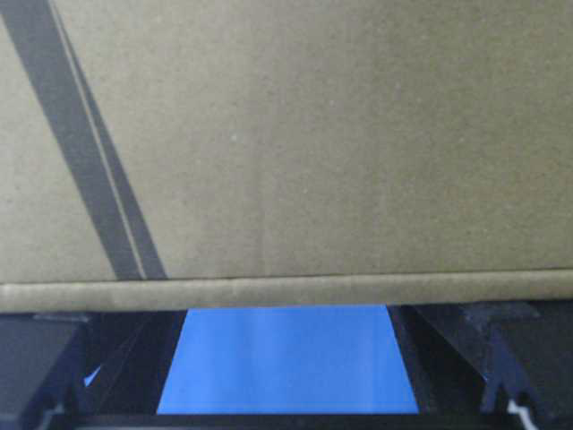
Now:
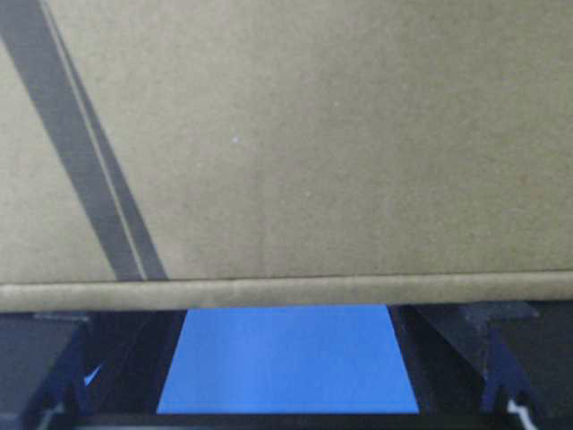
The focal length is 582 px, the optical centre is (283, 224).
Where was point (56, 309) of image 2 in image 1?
moved
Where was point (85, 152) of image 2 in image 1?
moved
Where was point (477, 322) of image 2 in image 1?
on the gripper
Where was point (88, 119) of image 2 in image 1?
moved
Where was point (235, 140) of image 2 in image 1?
moved
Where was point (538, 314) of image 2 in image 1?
on the gripper
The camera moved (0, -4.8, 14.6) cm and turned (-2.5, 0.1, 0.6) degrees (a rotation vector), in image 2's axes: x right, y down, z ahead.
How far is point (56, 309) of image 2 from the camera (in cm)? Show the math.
Match in image 1: it moved, so can't triangulate
Depth by eye ~ 8.8 cm
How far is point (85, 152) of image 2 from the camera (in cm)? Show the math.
Match in image 1: it moved, so can't triangulate
Depth by eye ~ 7.7 cm
